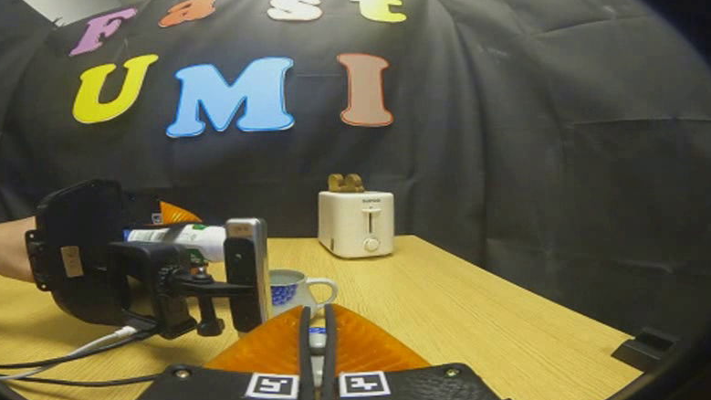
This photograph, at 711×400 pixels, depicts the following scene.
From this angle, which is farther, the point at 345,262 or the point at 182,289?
the point at 345,262

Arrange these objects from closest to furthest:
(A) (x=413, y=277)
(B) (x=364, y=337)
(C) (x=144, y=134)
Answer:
(B) (x=364, y=337), (A) (x=413, y=277), (C) (x=144, y=134)

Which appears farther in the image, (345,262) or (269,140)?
(269,140)

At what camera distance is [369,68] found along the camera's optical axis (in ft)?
2.476

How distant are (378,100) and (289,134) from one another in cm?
28.7

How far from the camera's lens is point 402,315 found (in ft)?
1.019

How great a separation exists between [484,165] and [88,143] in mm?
1232

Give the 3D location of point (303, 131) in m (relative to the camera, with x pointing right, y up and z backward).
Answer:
(-0.134, 0.214, -0.722)

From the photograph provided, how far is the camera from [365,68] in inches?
29.59

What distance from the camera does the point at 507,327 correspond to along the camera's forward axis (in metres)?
0.251

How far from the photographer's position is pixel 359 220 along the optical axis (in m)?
0.556

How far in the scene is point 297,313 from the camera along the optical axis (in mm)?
123

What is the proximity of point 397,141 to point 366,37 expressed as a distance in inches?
16.22

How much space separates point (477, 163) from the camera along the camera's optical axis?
2.407 ft

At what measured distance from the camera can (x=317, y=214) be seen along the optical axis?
0.751 meters

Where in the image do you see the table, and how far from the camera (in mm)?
(461, 322), 282 mm

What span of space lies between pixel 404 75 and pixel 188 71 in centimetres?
66.5

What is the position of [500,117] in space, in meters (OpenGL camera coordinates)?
(0.438, 0.272, -0.670)
